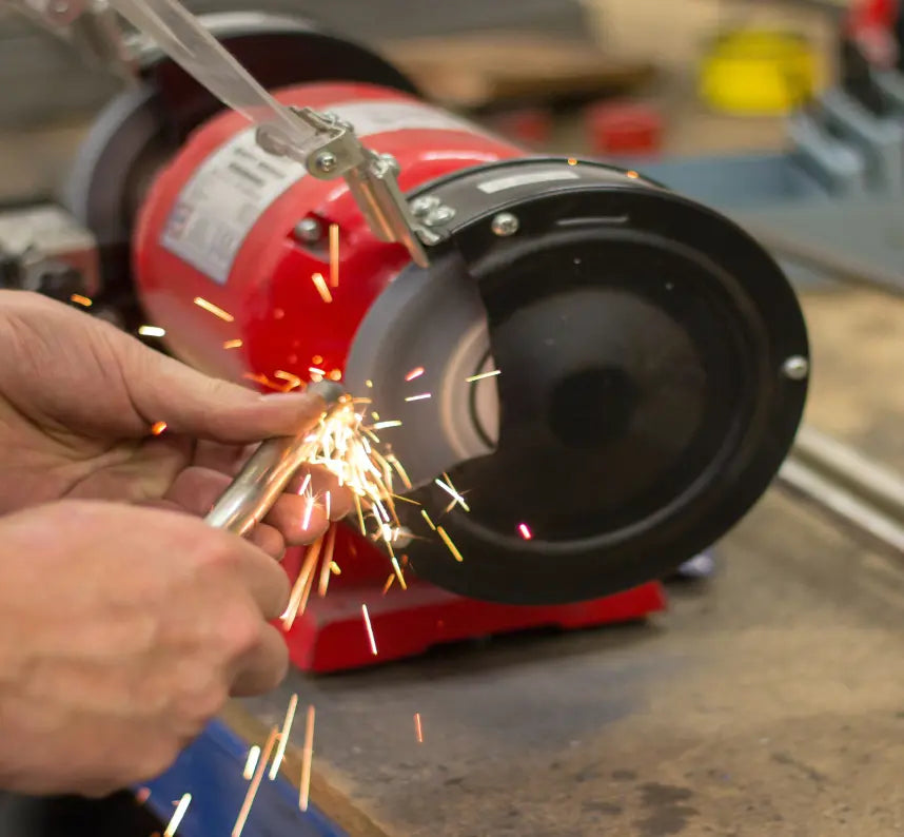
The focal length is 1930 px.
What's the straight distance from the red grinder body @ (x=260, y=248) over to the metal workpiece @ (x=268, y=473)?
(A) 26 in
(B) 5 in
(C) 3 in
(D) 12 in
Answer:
(B)
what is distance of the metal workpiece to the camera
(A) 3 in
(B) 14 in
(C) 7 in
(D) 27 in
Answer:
(D)
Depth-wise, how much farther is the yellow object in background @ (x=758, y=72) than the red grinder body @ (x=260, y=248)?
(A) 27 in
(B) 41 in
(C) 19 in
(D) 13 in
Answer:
(B)
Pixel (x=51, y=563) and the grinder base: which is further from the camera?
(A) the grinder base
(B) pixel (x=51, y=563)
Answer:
(A)
